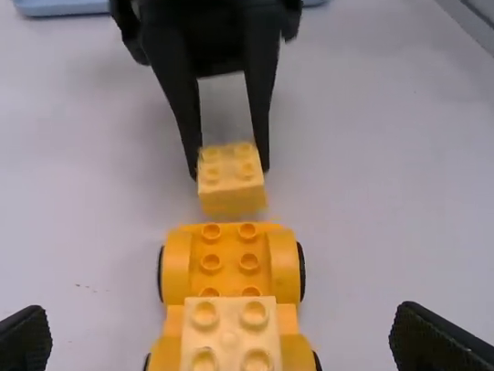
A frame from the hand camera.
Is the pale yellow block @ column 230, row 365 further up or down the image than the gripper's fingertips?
Down.
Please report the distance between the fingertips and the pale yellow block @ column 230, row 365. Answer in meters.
About 0.021 m.
